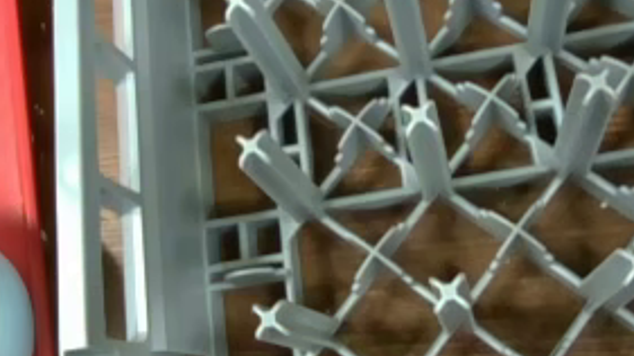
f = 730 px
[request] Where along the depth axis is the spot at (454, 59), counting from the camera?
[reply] 30.3 centimetres
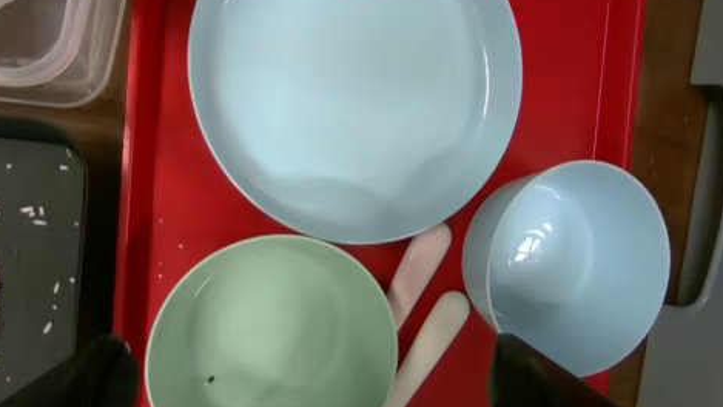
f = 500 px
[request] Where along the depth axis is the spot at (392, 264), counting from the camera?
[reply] 29.8 centimetres
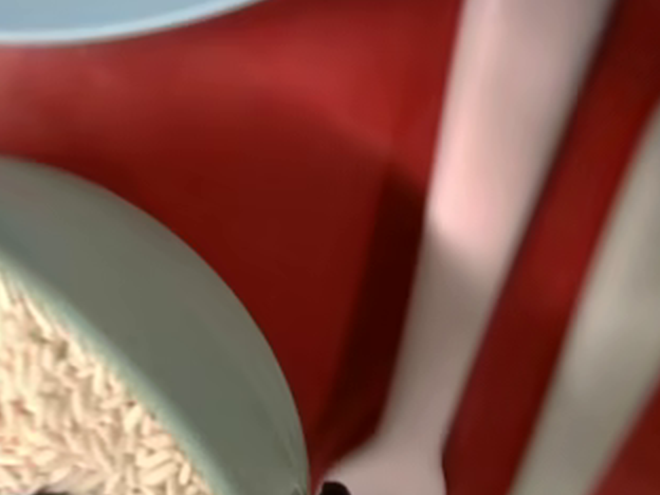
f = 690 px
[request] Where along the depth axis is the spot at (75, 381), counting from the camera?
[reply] 11.4 centimetres
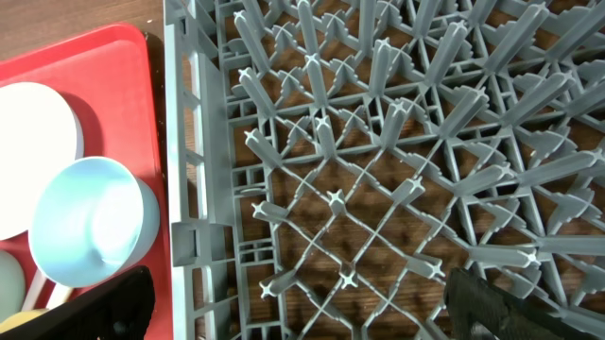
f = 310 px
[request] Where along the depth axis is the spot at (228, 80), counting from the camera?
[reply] 32.6 centimetres
